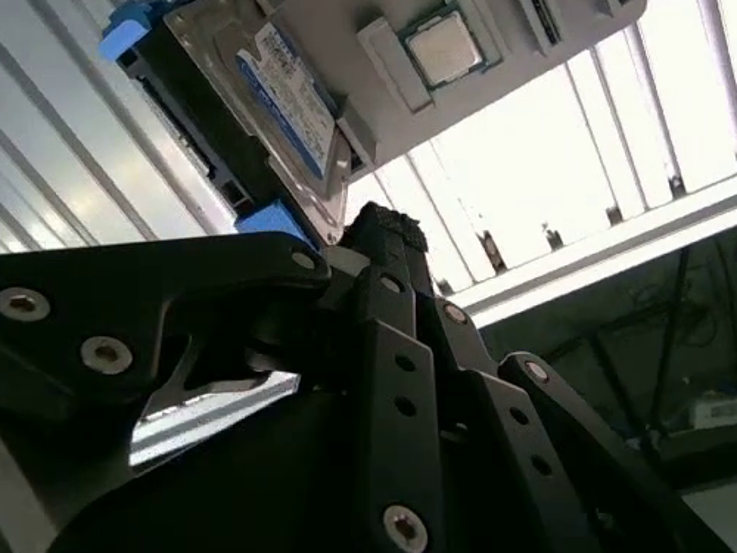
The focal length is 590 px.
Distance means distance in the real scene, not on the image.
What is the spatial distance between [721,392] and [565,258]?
1.419 meters

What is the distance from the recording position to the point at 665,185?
37.1cm

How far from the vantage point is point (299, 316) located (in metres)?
0.110

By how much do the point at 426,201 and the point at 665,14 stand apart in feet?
0.547

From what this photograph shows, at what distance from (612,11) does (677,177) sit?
0.423ft

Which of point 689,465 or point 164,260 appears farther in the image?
point 689,465

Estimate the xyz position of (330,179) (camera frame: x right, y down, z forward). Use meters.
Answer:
(-0.017, -0.043, 0.257)

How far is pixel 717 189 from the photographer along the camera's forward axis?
0.370m

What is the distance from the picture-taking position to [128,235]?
396 millimetres

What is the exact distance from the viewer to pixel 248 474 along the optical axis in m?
0.070

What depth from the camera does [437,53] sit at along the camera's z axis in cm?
31.4

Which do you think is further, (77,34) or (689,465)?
(689,465)

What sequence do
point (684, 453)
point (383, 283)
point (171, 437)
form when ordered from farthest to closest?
point (684, 453)
point (171, 437)
point (383, 283)

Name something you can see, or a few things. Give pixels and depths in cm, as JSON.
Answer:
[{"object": "disk", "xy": [260, 84], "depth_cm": 22.7}]

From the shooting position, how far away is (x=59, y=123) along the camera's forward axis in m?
0.355

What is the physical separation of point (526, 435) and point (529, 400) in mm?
14

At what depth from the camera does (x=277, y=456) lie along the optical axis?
0.075 metres

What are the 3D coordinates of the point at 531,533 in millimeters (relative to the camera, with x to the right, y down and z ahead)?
(20, 32, 73)
